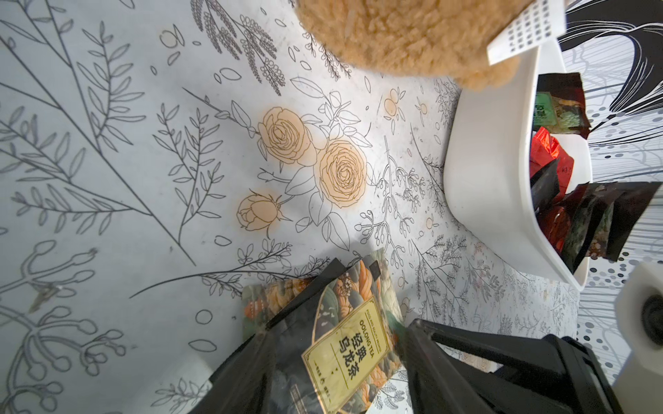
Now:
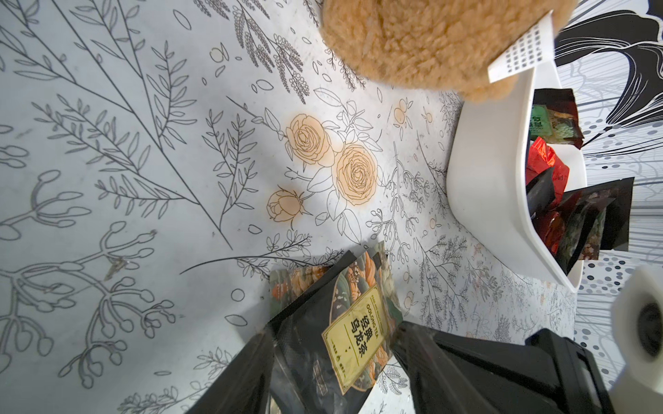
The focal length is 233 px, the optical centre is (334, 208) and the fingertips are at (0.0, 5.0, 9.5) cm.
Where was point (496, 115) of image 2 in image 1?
[497, 103]
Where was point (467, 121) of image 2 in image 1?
[465, 111]
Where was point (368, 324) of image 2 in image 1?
[361, 342]
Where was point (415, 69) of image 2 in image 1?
[405, 53]
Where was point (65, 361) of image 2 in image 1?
out of view
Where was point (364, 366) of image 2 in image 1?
[355, 389]
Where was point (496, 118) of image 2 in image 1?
[497, 106]
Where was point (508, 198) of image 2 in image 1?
[511, 194]
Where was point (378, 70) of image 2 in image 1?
[364, 55]
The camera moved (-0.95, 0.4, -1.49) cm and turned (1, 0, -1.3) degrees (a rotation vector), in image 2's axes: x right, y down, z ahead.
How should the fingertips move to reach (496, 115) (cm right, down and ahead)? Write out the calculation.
Match in image 1: (497, 103)
Lens distortion: small
Without the rotation = (497, 103) rotated by (-1, 0, 1.3) degrees = (498, 112)
Disparity in y = 112 - 115 = -3 px, too small to triangulate
Depth ≈ 19.1 cm
Right of the camera ≈ 13.3 cm
Down from the camera ≈ -7.2 cm
From the fingertips = (right, down, depth) - fingertips = (13.3, -7.2, 19.1) - (0.0, 5.0, 9.5) = (13.3, -12.2, 9.6) cm
Between the fingers? no
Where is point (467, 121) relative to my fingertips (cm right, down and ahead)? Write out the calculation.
Match in image 1: (465, 111)
Lens distortion: small
Without the rotation = (465, 111) rotated by (-1, 0, 1.3) degrees = (466, 119)
Disparity in y = 119 - 121 = -2 px, too small to triangulate
Depth ≈ 21.7 cm
Right of the camera ≈ 12.4 cm
Down from the camera ≈ -7.6 cm
From the fingertips = (right, down, depth) - fingertips = (12.4, -7.6, 21.7) - (0.0, 5.0, 9.5) = (12.4, -12.6, 12.2) cm
Between the fingers? no
